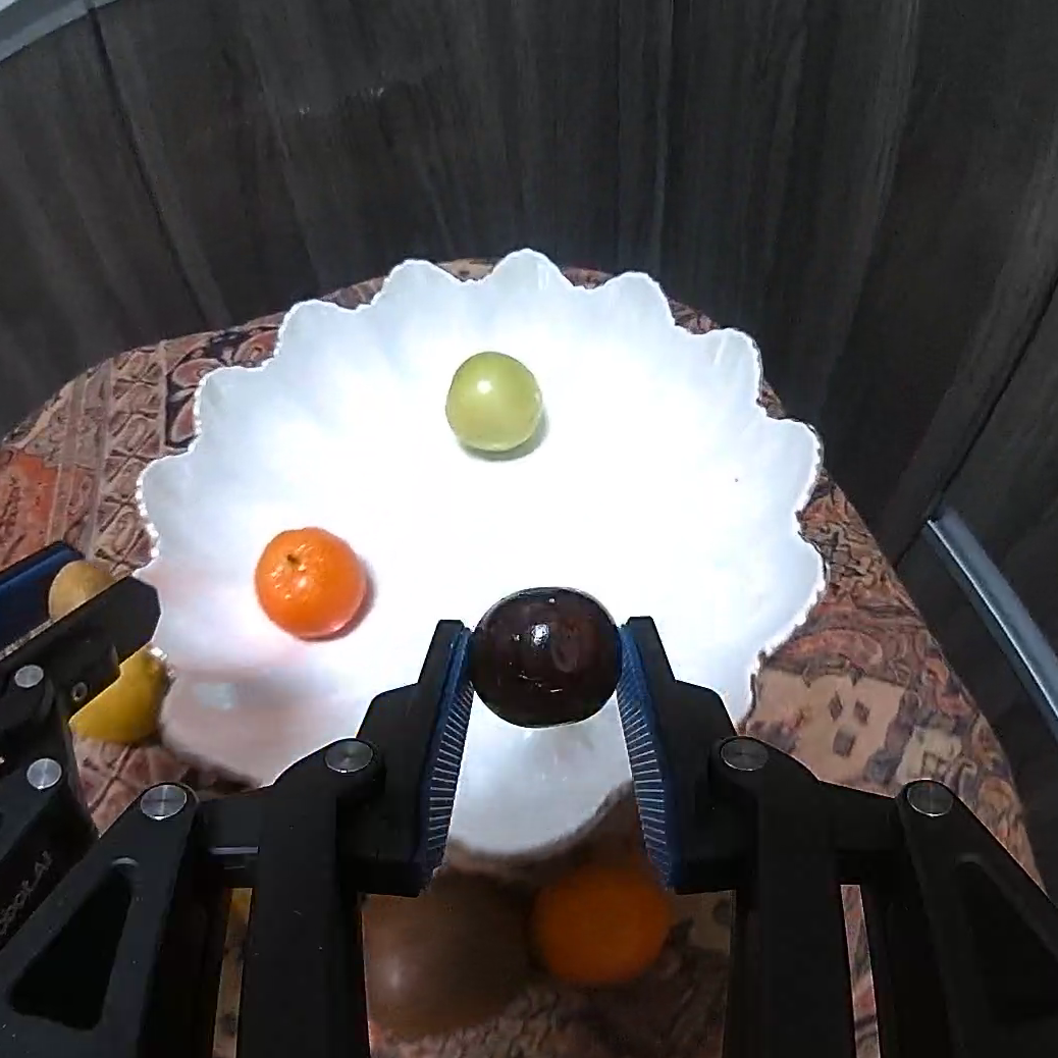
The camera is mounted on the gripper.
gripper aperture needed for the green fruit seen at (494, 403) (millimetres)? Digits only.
47

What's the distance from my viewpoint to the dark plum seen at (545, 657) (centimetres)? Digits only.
10.5

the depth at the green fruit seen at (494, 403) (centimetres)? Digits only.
29.1

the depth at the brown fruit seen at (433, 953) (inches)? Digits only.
5.7

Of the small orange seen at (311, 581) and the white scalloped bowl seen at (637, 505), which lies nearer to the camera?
small orange

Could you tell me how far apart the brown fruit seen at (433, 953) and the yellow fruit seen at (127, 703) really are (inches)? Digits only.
6.3

